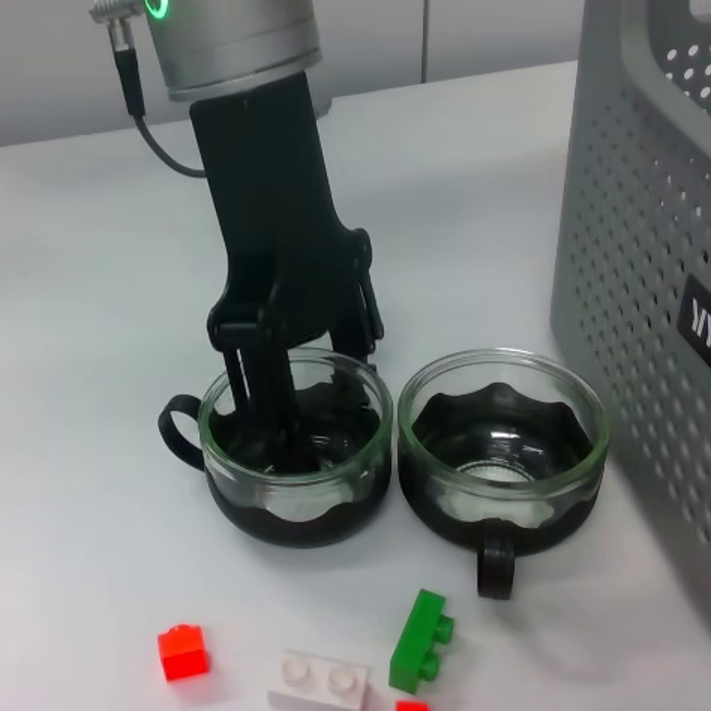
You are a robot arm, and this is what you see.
After turning this image 90 degrees to the left, is the small red block at <183, 657> in the top or bottom half?
bottom
Suppose two copies of the small red block at <183, 657> slid sideways at the same speed in opposite directions. Which way, left or right, is the one that exits the photo first going?
left
